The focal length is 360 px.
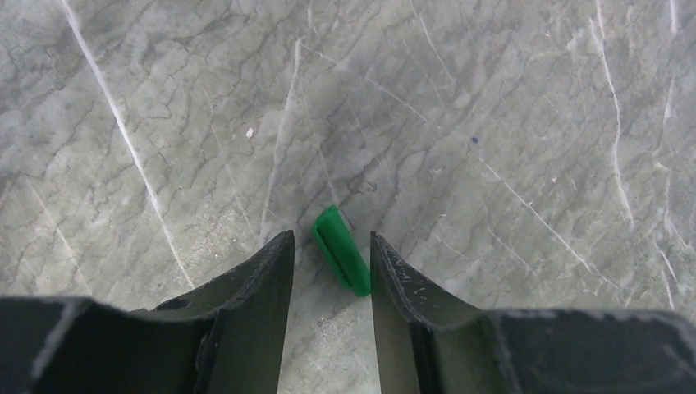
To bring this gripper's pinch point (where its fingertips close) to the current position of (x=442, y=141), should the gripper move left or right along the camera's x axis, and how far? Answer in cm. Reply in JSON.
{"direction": "right", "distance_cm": 5.2}

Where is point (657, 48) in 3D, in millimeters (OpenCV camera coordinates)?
(164, -79, 185)

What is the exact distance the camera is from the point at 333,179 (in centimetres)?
16.4

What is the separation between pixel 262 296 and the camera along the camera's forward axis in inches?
3.69

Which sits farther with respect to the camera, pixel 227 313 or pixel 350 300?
pixel 350 300

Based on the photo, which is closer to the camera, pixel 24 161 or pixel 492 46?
pixel 24 161

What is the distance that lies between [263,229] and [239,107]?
5.5 cm

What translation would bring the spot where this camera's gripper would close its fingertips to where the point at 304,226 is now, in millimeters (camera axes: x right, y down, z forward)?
(-13, -5, 14)

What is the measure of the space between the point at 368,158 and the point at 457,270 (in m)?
0.071

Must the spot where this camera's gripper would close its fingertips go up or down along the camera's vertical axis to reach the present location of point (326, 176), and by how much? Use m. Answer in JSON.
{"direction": "up", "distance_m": 0.028}

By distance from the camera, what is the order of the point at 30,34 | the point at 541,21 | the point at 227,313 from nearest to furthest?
the point at 227,313 → the point at 30,34 → the point at 541,21

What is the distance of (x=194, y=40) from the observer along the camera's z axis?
0.151m

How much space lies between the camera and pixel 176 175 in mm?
154

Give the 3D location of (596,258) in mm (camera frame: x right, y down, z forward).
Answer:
(134, 32, 188)

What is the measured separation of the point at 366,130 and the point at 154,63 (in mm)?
96

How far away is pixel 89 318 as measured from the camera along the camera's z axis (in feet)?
0.127

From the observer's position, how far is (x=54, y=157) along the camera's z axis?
0.146 m

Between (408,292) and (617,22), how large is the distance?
0.639 feet

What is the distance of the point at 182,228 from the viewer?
15.5 cm

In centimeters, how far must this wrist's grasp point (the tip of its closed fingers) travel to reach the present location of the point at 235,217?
4.6

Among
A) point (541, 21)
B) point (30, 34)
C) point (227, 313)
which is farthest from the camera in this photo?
point (541, 21)

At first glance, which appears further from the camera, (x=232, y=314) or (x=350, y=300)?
(x=350, y=300)

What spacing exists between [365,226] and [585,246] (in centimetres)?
12.0

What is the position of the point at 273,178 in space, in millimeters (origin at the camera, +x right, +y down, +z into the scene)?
(-33, -9, 160)

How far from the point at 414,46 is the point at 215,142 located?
3.99 inches

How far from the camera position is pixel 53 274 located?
0.149 metres

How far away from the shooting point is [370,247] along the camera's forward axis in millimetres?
152
